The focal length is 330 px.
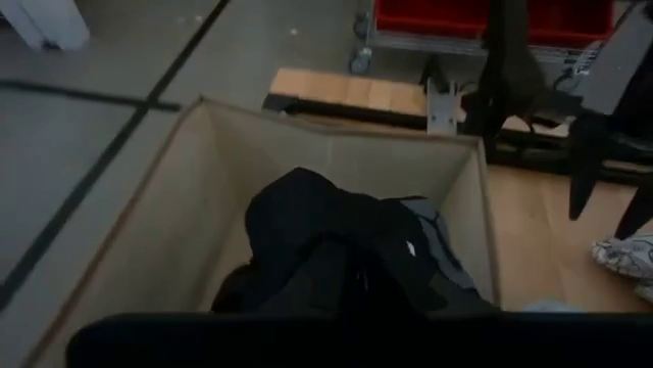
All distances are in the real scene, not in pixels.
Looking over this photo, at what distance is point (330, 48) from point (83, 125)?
1465 mm

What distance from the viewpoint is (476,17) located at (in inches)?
62.94

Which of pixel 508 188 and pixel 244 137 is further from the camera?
pixel 508 188

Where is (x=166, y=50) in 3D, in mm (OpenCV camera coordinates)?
(-1029, -863, 2076)

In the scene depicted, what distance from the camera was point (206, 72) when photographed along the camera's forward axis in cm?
196.8

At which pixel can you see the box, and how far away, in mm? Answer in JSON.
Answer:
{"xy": [219, 230], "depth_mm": 389}

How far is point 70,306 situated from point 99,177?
159.9 cm

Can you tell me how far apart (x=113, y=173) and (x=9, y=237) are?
17.54 inches

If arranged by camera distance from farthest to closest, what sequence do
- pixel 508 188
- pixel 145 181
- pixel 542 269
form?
pixel 508 188, pixel 542 269, pixel 145 181

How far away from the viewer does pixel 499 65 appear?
1.519 ft

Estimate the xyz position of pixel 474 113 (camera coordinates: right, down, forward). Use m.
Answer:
(0.238, -0.119, 0.537)

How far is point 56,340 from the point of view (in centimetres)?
19.1

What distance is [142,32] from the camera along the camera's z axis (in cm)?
218.6

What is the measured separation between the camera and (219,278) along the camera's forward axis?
40.1cm

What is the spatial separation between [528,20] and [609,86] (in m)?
0.231

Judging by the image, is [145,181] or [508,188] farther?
[508,188]

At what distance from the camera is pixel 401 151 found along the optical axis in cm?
30.5

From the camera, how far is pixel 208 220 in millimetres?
360
